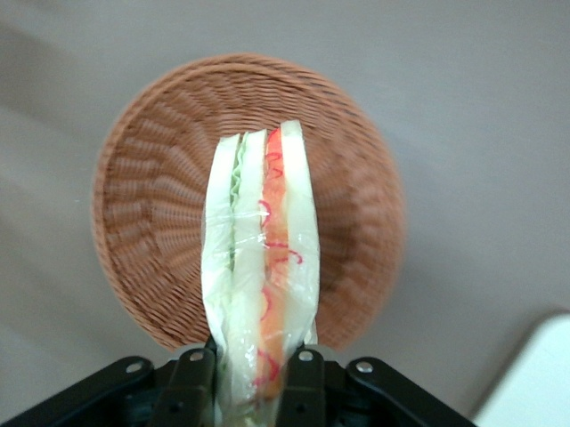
- How distant is the surface at (550,38) from the basket at (152,223)?
[1] 16.1 inches [2] 8.3 inches
- [1] 16.1 inches
- Estimate the camera's range to the sandwich at (260,268).
[1] 2.6 inches [2] 1.3 inches [3] 5.3 inches
- [3] 5.3 inches
- Depth estimate for the basket at (152,223), please.
[1] 14.6 inches [2] 8.1 inches
- [1] 14.6 inches
- How far does the surface at (117,149) lie from the point of view of this shot?
[1] 61.1 inches [2] 12.7 inches [3] 36.2 inches [4] 21.5 inches
- [2] 12.7 inches
- Can you tell how far the surface at (248,400) is from the camera?
[1] 4.4 inches [2] 8.7 inches
- [1] 4.4 inches
- how far is it the surface at (248,400) to the sandwich at (260,268)
[1] 1.8 inches [2] 3.8 inches
- [1] 1.8 inches
- Which is closer: the surface at (254,369), the surface at (550,38)?
[1] the surface at (254,369) [2] the surface at (550,38)
- [1] the surface at (254,369)
